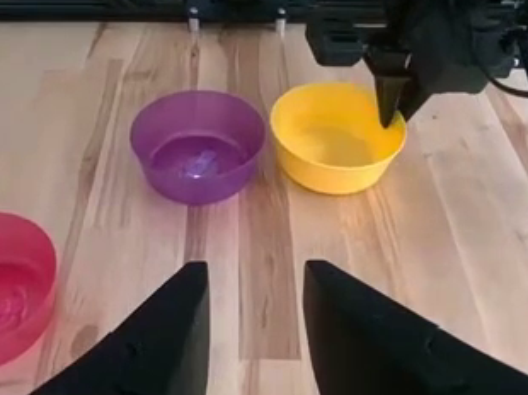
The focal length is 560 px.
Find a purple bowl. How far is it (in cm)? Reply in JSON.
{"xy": [198, 128], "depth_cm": 54.0}
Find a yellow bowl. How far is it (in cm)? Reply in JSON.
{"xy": [339, 148], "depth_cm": 52.5}
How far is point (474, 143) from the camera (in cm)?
53.5
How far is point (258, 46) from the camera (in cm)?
65.6
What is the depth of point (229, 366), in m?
0.381
